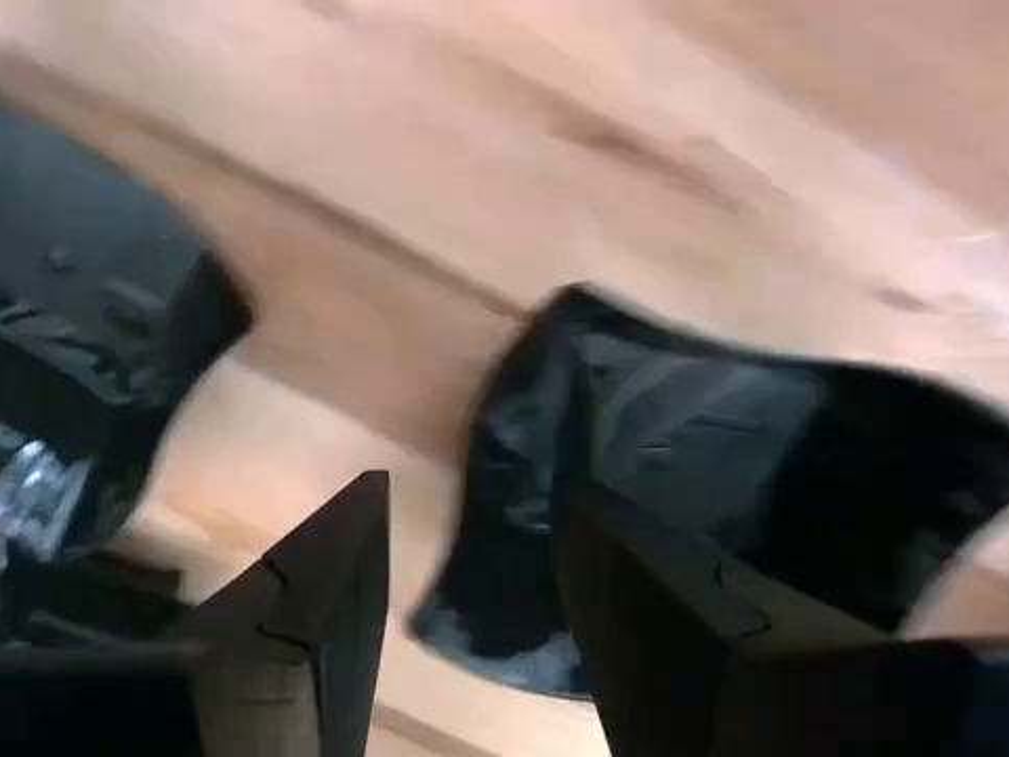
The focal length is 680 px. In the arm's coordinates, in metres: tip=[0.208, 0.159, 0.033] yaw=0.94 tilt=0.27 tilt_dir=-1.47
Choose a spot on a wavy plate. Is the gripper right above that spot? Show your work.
Wavy plate: at (780, 474)
Spot straight below the gripper: (502, 378)
Offset right in the picture ≈ 0.055 m
Offset up in the picture ≈ -0.011 m
Picture right, in the arm's axes = (cos(yaw), sin(yaw)) = (cos(0.94), sin(0.94)) = (0.590, 0.808)
Picture up, in the arm's axes = (-sin(yaw), cos(yaw)) = (-0.808, 0.590)
Move = offset right × picture right + offset up × picture up = 0.055 × (0.590, 0.808) + (-0.011) × (-0.808, 0.590) = (0.041, 0.038) m
Goal = tip + move = (0.208, 0.159) + (0.041, 0.038) = (0.249, 0.197) m
Length of the move = √(0.041² + 0.038²) = 0.056 m
Lined up (within 0.02 m)? 0.056 ≥ 0.02, so no
